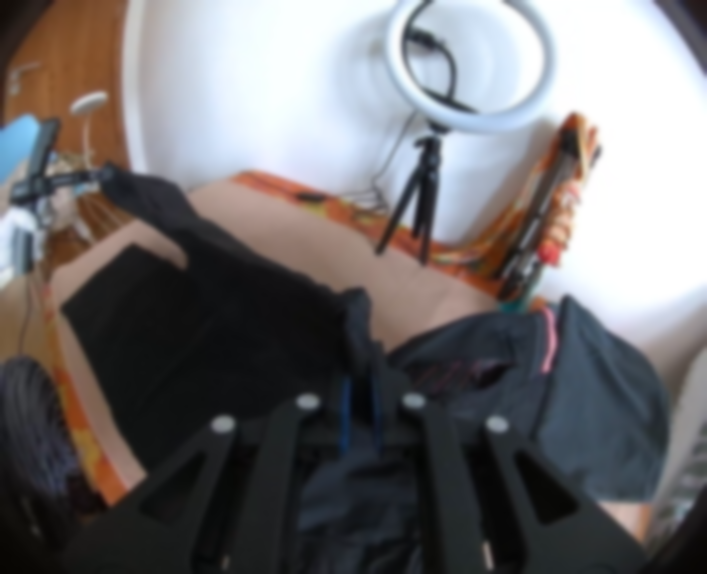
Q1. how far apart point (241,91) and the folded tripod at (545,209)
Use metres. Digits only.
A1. 0.730

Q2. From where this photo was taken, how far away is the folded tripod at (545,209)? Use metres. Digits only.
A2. 0.303

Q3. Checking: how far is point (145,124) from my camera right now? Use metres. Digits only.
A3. 0.908

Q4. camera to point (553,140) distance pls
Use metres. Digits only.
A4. 0.276

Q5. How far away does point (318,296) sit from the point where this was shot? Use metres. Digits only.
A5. 0.137

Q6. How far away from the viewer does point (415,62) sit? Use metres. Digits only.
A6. 0.341

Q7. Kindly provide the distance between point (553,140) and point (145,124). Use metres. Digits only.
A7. 1.588

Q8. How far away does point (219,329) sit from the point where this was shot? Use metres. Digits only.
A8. 0.295

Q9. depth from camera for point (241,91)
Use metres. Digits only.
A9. 0.547

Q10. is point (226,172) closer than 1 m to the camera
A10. Yep.

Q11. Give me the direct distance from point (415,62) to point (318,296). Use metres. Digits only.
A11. 0.440

